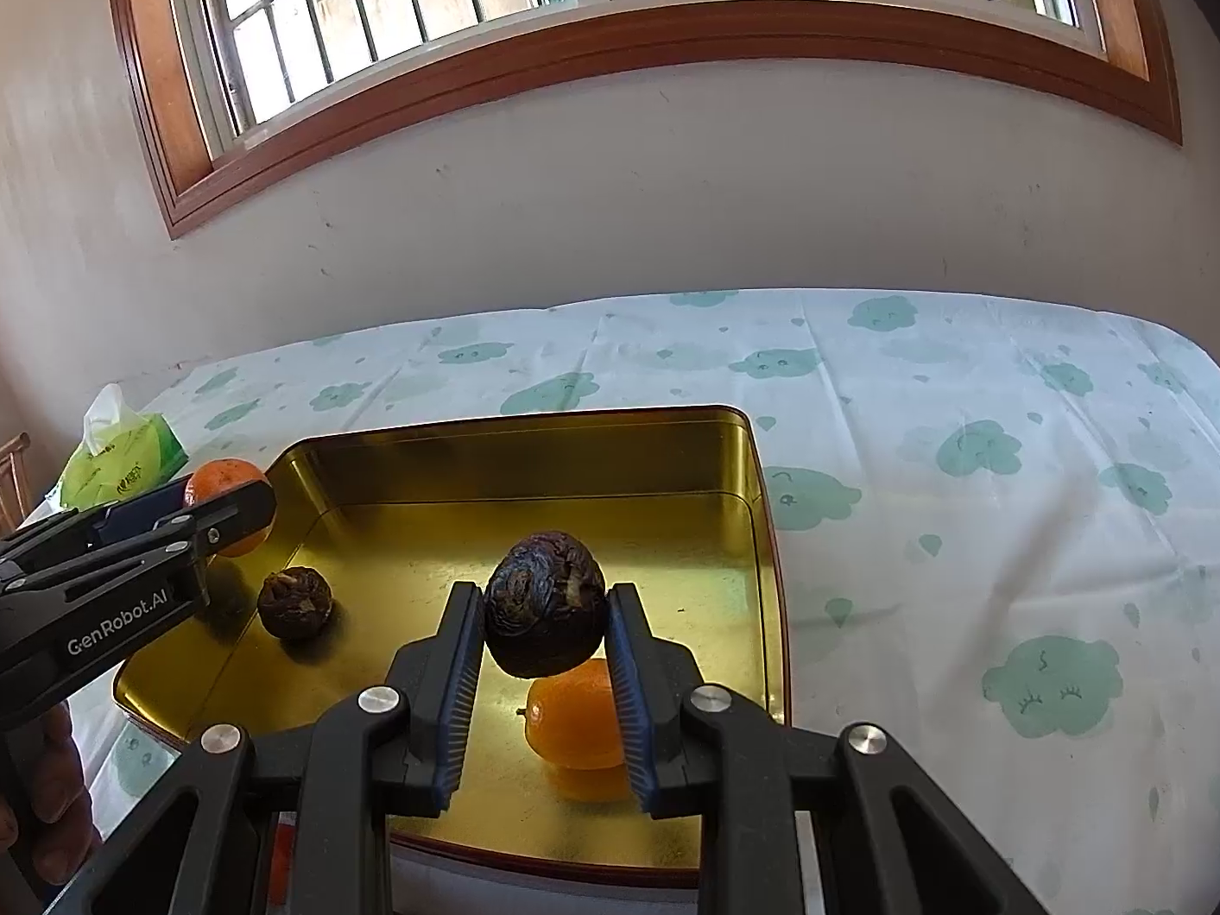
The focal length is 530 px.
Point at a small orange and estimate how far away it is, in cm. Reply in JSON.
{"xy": [223, 475], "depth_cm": 18.8}
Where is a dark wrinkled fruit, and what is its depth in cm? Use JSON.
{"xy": [544, 600], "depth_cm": 11.3}
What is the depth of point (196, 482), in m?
0.185
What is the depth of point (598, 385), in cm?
35.5
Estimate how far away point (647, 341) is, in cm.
39.3
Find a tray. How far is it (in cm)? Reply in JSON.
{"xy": [400, 514], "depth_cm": 28.4}
